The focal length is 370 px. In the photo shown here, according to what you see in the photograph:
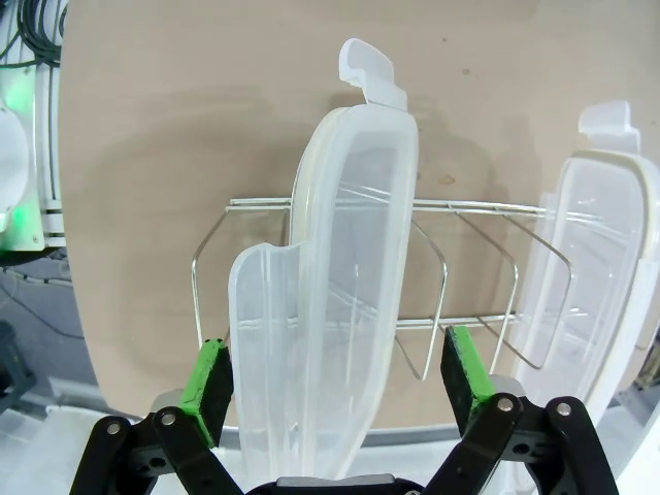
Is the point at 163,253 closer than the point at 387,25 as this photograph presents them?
No

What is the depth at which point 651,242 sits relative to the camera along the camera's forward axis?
0.317 feet

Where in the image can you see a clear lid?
(350,237)

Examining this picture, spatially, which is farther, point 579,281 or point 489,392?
point 579,281

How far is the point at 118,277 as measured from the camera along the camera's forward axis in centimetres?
25.7

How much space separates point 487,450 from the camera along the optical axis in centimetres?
7.5

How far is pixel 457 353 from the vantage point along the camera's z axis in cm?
11.8

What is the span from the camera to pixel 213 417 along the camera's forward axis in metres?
0.106

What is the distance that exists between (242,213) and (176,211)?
47 mm

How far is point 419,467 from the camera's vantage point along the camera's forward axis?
1.357 metres

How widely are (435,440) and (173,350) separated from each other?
1.537 m

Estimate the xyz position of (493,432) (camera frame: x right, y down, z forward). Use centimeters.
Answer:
(4.1, 4.4, 8.0)

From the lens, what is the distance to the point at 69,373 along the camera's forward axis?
1.335 meters

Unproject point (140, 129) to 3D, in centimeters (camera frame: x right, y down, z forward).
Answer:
(-12.8, -8.6, 22.3)

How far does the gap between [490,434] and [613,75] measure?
1.023 ft

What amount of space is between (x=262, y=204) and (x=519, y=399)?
19.8 cm

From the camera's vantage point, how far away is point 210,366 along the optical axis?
116mm

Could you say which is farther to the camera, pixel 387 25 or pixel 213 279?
pixel 213 279
